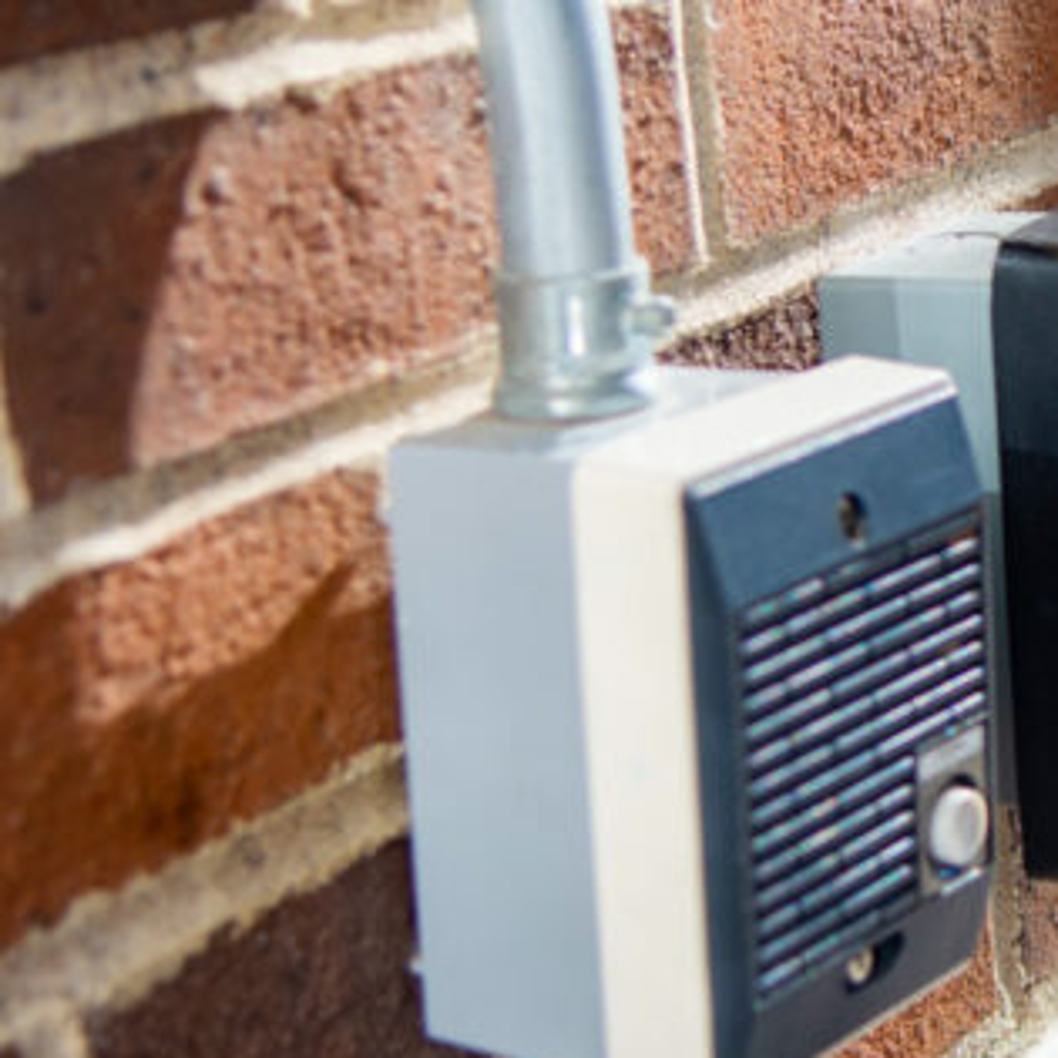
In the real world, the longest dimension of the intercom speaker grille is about 8.1 centimeters.
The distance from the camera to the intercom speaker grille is 72.9 centimeters.
